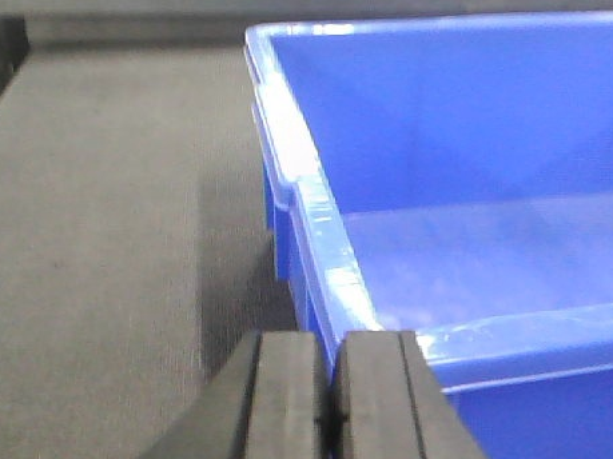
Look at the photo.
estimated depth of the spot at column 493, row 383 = 230 mm
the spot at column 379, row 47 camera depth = 505 mm
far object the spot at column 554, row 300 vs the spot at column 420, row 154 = The spot at column 420, row 154
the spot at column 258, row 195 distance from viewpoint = 630 mm
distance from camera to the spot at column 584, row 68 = 539 mm
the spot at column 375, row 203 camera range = 581 mm
